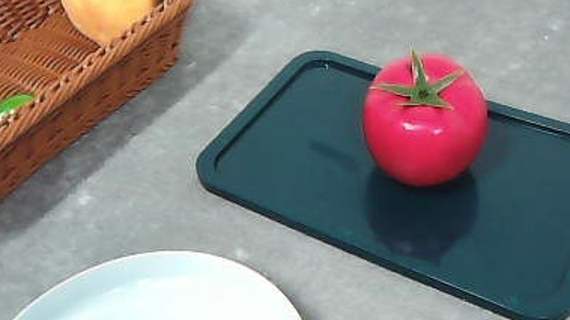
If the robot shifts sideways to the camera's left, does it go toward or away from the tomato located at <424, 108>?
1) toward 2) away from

2) away from

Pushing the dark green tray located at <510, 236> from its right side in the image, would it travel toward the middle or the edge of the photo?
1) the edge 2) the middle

2) the middle

